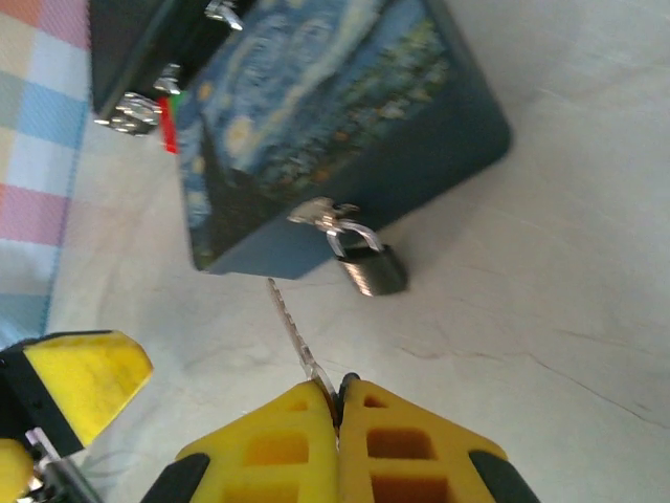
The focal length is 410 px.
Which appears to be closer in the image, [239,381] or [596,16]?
[596,16]

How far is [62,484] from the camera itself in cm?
48.8

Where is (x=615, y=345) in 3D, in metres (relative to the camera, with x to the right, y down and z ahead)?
(0.113, 0.036, 0.161)

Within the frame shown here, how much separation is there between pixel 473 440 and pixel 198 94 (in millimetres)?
258

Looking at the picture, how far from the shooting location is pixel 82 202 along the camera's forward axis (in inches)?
24.43

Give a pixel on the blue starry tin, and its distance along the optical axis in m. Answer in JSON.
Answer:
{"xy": [314, 115], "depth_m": 0.185}

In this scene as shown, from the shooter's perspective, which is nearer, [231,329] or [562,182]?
[562,182]

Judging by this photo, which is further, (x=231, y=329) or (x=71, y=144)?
(x=71, y=144)

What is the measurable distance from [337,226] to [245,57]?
0.112 m

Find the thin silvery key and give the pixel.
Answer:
[295, 336]

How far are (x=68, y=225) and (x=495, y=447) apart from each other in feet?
2.413

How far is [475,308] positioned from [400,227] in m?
0.063

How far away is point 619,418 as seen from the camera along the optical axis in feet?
0.515

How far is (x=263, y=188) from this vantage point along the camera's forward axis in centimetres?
20.2

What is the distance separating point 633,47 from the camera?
0.171 metres

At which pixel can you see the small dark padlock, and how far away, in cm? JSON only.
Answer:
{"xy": [372, 267], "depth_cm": 21.5}

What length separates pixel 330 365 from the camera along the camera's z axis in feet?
0.836

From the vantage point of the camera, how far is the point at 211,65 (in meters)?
0.254

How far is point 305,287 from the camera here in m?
0.279

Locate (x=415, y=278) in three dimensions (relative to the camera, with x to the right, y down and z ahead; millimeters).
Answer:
(46, 14, 224)
